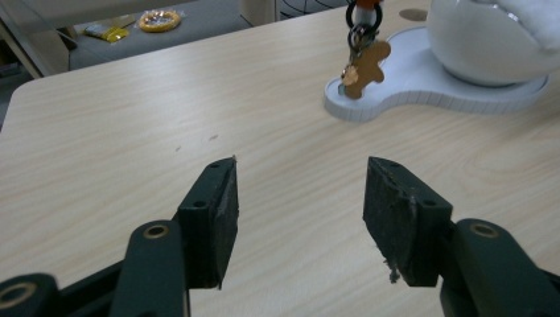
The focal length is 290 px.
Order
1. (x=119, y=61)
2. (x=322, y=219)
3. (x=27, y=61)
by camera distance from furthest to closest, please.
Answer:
(x=27, y=61) → (x=119, y=61) → (x=322, y=219)

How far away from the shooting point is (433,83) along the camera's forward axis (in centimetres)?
29.4

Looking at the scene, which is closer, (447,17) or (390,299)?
(390,299)

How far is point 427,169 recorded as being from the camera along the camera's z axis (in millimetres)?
239

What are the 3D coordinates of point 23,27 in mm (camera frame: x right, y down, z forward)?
(-1027, -527, 1140)

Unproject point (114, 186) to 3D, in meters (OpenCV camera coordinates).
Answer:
(-0.132, 0.022, 0.226)

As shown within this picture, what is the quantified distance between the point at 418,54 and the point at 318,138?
17.6 centimetres

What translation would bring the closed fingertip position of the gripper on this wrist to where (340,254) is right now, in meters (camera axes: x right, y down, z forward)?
(0.030, 0.056, 0.076)

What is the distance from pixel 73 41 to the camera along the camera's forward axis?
169.7cm

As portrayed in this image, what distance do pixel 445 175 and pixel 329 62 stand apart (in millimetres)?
192

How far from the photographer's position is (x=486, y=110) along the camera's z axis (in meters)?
0.279

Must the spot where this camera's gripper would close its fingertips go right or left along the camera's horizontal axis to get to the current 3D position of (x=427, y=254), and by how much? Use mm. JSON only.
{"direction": "right", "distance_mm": 28}

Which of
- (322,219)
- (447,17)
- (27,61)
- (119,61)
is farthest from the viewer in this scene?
(27,61)

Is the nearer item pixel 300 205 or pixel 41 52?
pixel 300 205

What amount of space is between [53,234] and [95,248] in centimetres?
3.7

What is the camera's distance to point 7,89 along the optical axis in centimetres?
143.2

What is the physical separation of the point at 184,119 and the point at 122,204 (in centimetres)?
10.3

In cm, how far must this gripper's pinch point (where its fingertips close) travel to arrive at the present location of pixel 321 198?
11.1

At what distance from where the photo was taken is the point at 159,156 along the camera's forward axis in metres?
0.249

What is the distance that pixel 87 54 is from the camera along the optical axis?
1.619m

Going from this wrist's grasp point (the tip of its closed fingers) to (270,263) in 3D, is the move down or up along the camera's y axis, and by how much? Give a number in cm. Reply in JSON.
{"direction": "down", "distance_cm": 6.0}

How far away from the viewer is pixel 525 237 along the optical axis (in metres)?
0.198

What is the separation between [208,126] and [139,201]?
0.310 feet

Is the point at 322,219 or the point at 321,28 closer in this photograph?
the point at 322,219

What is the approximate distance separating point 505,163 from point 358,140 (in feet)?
0.407

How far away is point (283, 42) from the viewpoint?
0.388m

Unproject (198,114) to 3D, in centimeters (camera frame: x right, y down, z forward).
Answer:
(-8.2, -4.5, 28.8)
